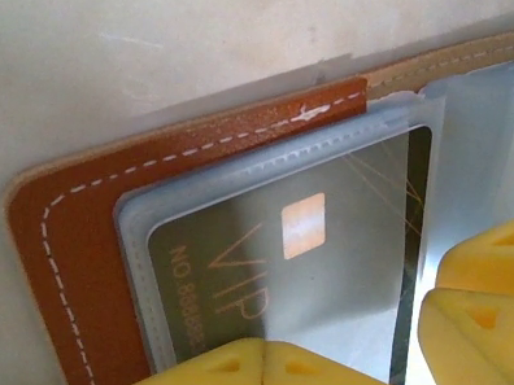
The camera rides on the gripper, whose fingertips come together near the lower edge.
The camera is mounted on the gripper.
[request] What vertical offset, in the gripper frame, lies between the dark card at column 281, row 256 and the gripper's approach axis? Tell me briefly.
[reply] Approximately 2.2 cm up.
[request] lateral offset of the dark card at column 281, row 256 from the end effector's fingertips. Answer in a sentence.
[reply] That's 0.3 cm to the right.
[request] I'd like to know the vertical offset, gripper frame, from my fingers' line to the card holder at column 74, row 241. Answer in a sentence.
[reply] The card holder at column 74, row 241 is 3.5 cm up.
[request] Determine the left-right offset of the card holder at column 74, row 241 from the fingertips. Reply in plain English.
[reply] For the card holder at column 74, row 241: 2.5 cm to the left.
